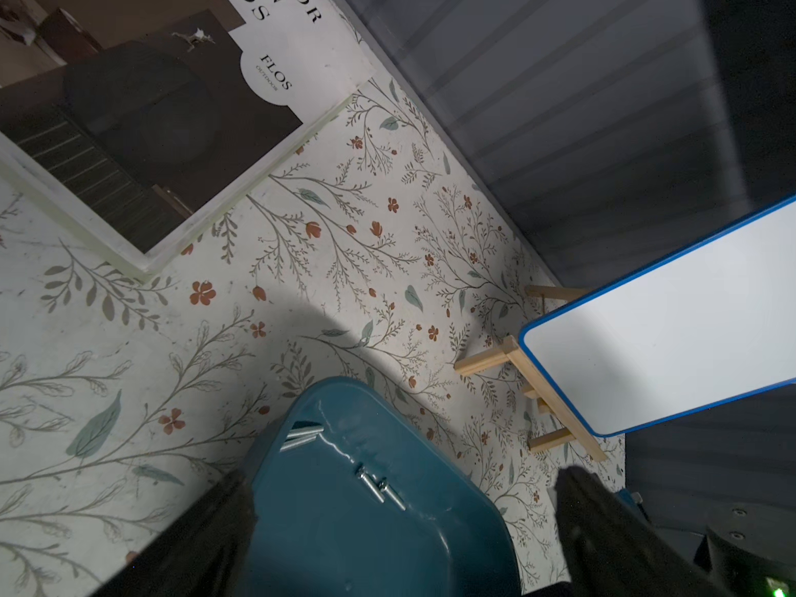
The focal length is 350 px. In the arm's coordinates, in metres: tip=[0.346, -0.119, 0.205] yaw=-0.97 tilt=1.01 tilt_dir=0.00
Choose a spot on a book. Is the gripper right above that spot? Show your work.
Book: at (133, 115)
Spot straight below the gripper: (210, 439)
Gap right in the image ≈ -0.077 m
Gap up in the image ≈ 0.167 m
Image right, in the arm's axes = (cos(yaw), sin(yaw)) = (cos(-0.97), sin(-0.97)) = (0.565, -0.825)
Image up, in the arm's axes = (-sin(yaw), cos(yaw)) = (0.825, 0.565)
Move = gap right · image right + gap up · image up = -0.077 · (0.565, -0.825) + 0.167 · (0.825, 0.565) = (0.094, 0.158) m
Target = tip + move = (0.346, -0.119) + (0.094, 0.158) = (0.440, 0.039) m
Distance to move = √(0.094² + 0.158²) = 0.184 m
Lined up (within 0.02 m)? 0.184 ≥ 0.02, so no
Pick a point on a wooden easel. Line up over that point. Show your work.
Wooden easel: at (540, 390)
Spot straight below the gripper: (210, 439)
Gap right in the image ≈ 0.291 m
Gap up in the image ≈ 0.033 m
Image right, in the arm's axes = (cos(yaw), sin(yaw)) = (cos(-0.97), sin(-0.97)) = (0.565, -0.825)
Image up, in the arm's axes = (-sin(yaw), cos(yaw)) = (0.825, 0.565)
Move = gap right · image right + gap up · image up = 0.291 · (0.565, -0.825) + 0.033 · (0.825, 0.565) = (0.192, -0.221) m
Target = tip + move = (0.346, -0.119) + (0.192, -0.221) = (0.538, -0.340) m
Distance to move = √(0.192² + (-0.221)²) = 0.293 m
Lined up before the move (within 0.02 m)? 0.293 ≥ 0.02, so no
